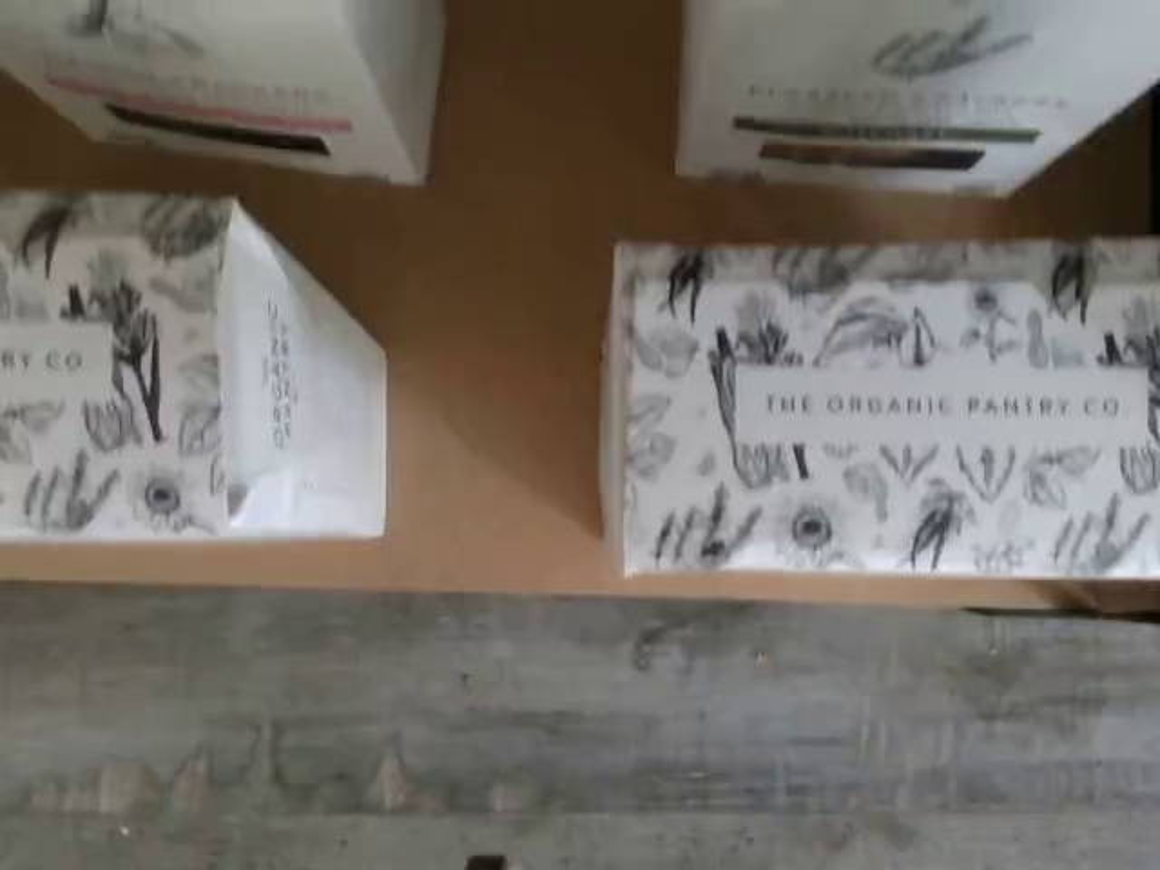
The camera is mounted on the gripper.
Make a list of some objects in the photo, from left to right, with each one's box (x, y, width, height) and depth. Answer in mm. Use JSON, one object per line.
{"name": "white patterned box", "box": [0, 194, 386, 346], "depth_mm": 202}
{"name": "white patterned box", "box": [0, 0, 444, 183], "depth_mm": 307}
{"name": "white patterned box", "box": [602, 239, 558, 339], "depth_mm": 206}
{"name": "white patterned box", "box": [678, 0, 482, 196], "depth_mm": 310}

